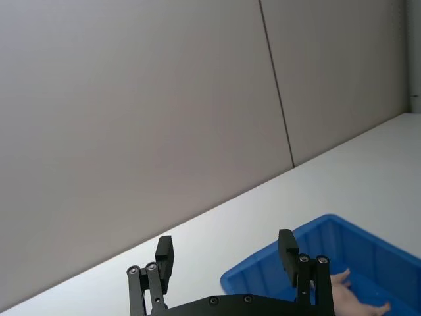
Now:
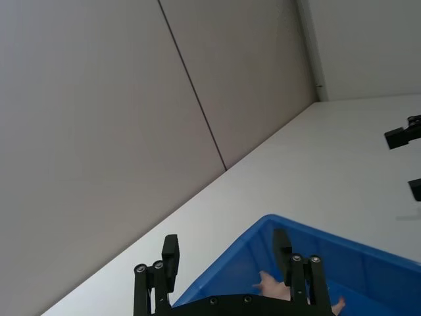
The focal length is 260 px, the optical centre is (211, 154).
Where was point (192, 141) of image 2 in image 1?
[267, 135]
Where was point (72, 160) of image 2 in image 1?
[165, 135]
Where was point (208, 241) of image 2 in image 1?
[267, 227]
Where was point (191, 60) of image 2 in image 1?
[279, 58]
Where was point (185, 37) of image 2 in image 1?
[277, 36]
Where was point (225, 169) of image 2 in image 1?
[293, 166]
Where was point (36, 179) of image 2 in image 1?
[137, 146]
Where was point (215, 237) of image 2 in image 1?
[274, 225]
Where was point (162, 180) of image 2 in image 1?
[234, 165]
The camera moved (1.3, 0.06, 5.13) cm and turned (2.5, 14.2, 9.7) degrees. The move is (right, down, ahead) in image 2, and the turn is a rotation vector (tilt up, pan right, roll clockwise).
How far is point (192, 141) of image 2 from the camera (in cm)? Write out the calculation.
Match in image 1: (267, 135)
Lens distortion: small
Corrected for the turn = (267, 135) rotated by (-2.5, -14.2, -9.7) degrees = (199, 143)
Shift in x = 199 - 192 = 7 px, too small to triangulate
Depth by eye ≈ 57.4 cm
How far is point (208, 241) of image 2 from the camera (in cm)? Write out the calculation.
Match in image 1: (267, 227)
Lens distortion: small
Corrected for the turn = (267, 227) rotated by (-2.5, -14.2, -9.7) degrees = (215, 232)
Shift in y = 232 - 241 = -9 px, too small to triangulate
Depth by eye ≈ 42.7 cm
